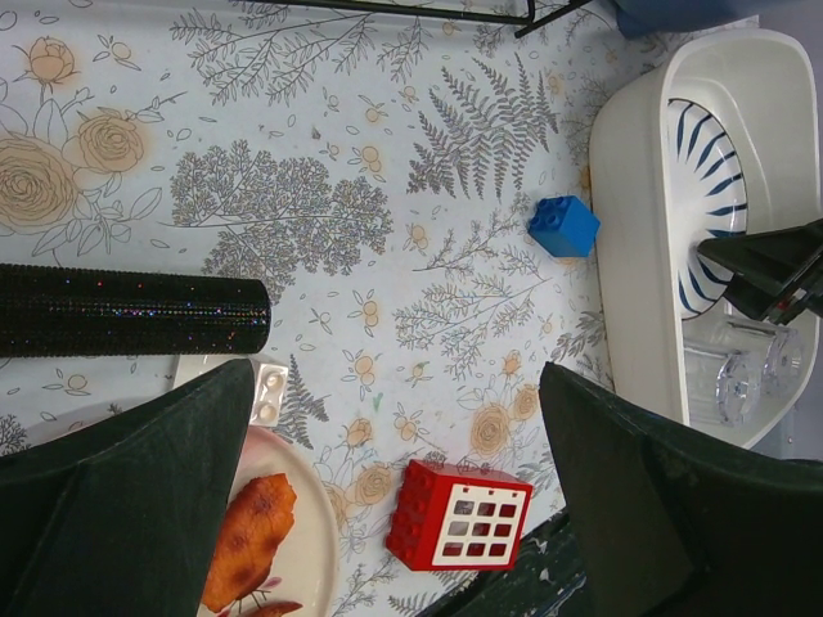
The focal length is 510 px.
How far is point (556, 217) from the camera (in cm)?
37.2
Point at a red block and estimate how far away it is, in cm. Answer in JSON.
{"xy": [458, 519], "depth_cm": 33.6}
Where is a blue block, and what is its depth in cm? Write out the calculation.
Position in the image: (563, 225)
Endpoints: (535, 213), (595, 240)
Span in pixels = √((595 - 535)² + (240 - 213)²) = 66 px
True span ≈ 5.0 cm
Depth = focal length · true span / span in pixels = 510 · 5.0 / 66 = 38.6 cm
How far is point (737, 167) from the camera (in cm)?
52.4
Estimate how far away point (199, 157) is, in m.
0.259
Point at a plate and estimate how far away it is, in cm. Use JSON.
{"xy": [710, 205], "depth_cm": 51.4}
